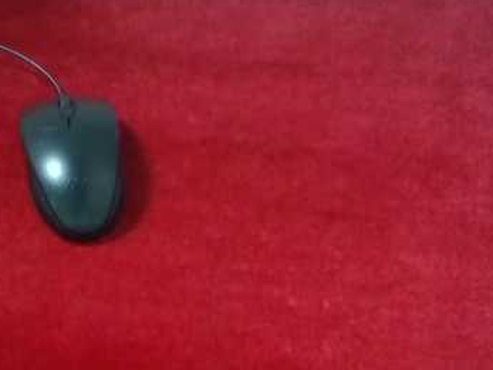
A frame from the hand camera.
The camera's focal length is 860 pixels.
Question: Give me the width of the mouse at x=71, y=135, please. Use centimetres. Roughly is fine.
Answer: ~5 cm

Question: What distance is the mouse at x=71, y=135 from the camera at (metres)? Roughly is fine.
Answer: ~0.48 m

